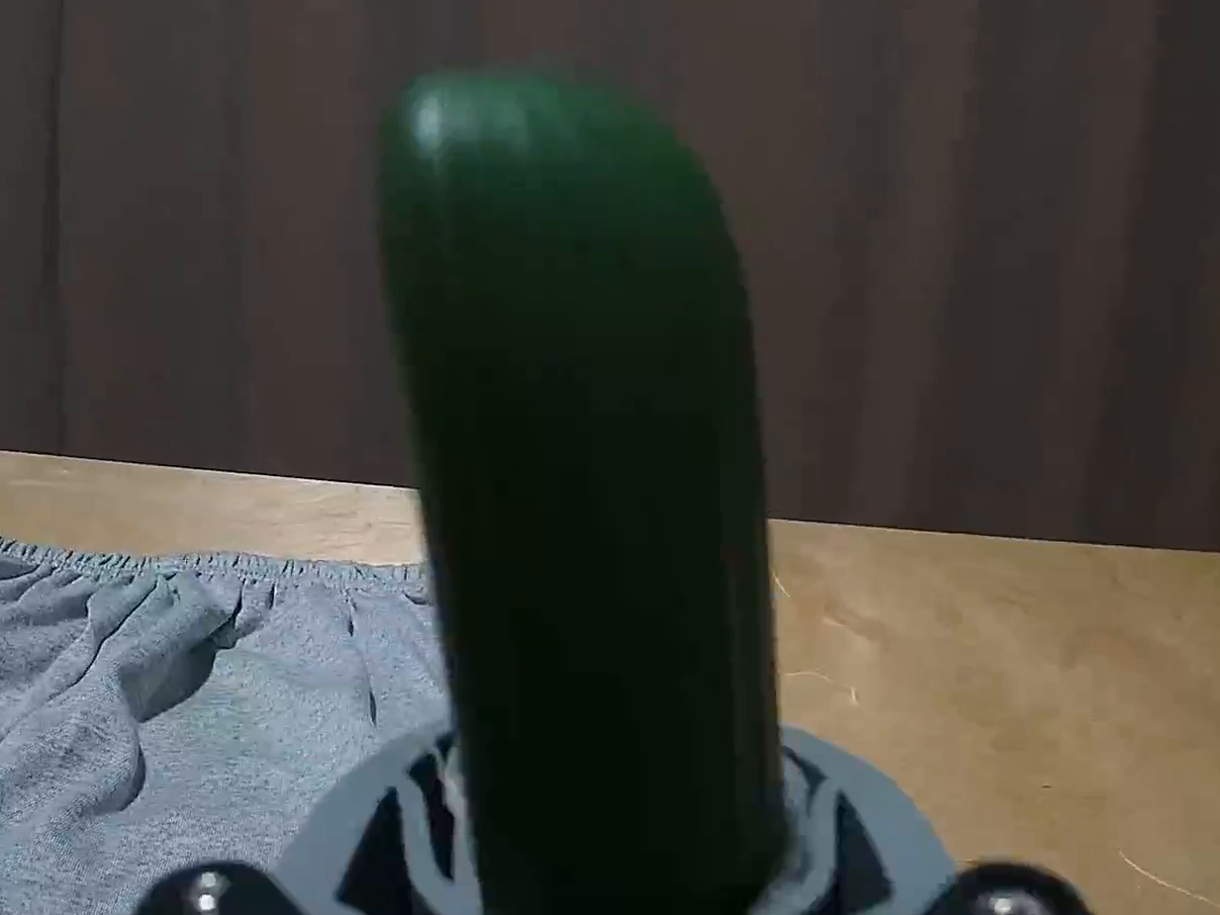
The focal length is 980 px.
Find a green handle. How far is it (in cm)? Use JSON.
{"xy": [560, 253], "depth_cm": 6.9}
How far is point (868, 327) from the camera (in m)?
1.10
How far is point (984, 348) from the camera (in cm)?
109.8
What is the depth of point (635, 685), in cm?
7.7
